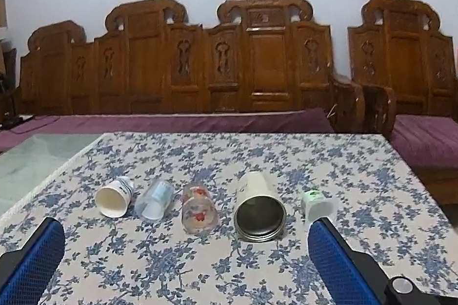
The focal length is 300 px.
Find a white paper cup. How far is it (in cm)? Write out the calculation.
Position in the image: (113, 200)
Edges: (107, 183), (126, 211)
Span in the image = √((126 − 107)² + (211 − 183)²) = 34 px
Physical span ≈ 6.8 cm
Distance = focal length × physical span ÷ span in the image = 300 × 6.8 ÷ 34 = 60.0 cm
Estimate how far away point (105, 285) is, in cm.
41.7
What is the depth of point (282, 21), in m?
1.465
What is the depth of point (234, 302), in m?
0.370
